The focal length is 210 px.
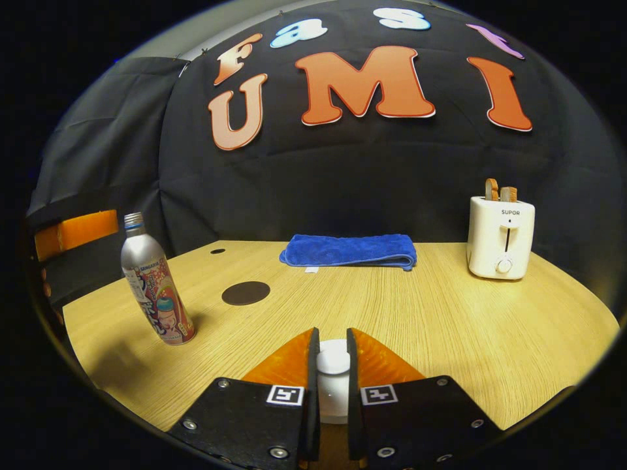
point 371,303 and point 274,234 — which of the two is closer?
point 371,303

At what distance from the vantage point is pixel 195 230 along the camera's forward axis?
84.2 centimetres

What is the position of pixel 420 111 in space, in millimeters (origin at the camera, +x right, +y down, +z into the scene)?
(258, -354, 383)

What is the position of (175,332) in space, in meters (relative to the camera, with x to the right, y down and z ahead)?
(-0.194, 0.148, 0.210)

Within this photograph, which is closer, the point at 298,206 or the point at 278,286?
the point at 278,286

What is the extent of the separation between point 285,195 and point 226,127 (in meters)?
0.387

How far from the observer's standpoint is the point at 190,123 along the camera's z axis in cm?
69.1

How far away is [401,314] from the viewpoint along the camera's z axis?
0.255 metres

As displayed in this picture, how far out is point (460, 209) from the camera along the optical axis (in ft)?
1.435

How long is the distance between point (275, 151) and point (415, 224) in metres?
0.464

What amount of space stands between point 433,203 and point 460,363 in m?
0.436

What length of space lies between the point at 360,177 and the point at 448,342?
46.2 cm

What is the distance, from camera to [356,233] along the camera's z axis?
0.578 meters

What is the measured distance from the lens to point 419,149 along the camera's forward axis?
425 mm

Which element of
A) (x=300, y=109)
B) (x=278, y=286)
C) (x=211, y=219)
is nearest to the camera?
(x=278, y=286)

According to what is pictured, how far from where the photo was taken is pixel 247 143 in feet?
1.974

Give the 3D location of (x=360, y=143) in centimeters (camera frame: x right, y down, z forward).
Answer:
(11.5, -26.7, 48.1)

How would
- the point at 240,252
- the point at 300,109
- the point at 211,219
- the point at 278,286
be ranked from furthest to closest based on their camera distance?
the point at 211,219, the point at 240,252, the point at 300,109, the point at 278,286

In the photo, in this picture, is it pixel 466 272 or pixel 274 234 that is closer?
pixel 466 272

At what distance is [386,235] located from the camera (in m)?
0.541

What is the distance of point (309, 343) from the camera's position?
11.7 centimetres

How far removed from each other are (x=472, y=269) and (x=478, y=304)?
0.106 metres

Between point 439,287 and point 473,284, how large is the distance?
6.8cm
